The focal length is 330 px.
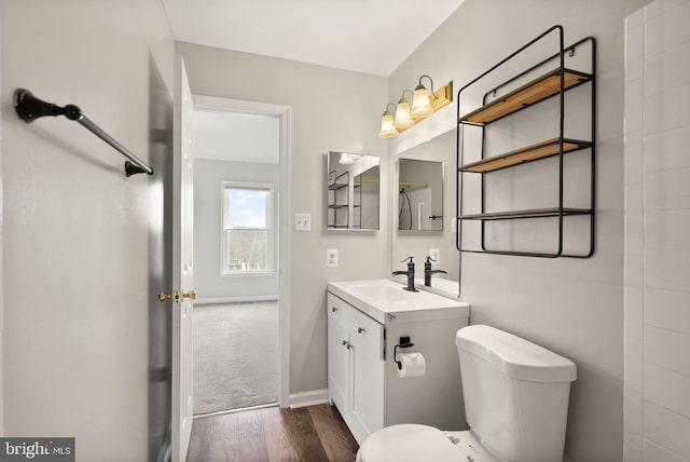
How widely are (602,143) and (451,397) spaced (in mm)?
1264

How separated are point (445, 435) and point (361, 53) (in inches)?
88.5

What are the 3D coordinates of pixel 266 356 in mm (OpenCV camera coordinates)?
(-760, 1221, 3242)

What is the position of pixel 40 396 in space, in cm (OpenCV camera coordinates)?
(-63, 34, 69)

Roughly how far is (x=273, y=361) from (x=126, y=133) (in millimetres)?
2466

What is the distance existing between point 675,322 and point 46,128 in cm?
159

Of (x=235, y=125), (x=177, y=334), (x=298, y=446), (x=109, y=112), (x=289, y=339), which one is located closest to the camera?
(x=109, y=112)

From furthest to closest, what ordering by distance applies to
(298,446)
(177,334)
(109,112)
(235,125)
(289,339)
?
(235,125)
(289,339)
(298,446)
(177,334)
(109,112)

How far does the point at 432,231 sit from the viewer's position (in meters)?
2.04

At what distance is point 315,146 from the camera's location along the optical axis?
2.41 meters

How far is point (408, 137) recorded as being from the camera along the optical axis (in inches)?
90.4

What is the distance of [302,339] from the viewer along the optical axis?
238cm

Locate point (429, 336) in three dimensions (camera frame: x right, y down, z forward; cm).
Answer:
(41, 50, 160)

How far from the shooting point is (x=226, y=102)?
2225 millimetres

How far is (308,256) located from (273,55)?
1.42 meters

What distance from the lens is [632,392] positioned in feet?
3.23

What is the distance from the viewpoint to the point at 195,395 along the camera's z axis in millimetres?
2480

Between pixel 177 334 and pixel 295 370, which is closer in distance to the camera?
pixel 177 334

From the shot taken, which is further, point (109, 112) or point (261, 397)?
point (261, 397)

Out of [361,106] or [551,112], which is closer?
[551,112]

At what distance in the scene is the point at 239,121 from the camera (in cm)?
385

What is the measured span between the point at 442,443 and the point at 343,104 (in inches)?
85.2

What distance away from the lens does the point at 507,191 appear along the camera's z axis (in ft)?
4.83
